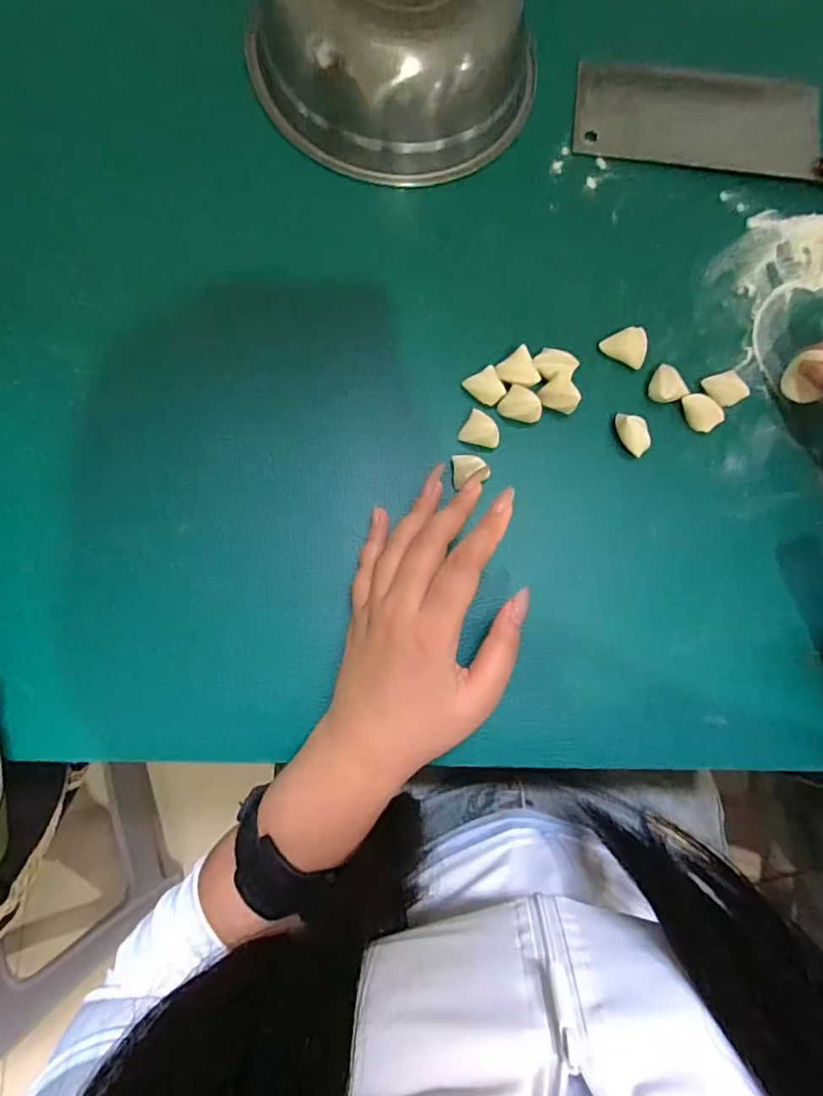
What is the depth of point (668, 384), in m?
0.35
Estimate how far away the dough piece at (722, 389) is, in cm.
35.8
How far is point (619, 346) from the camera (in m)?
0.35
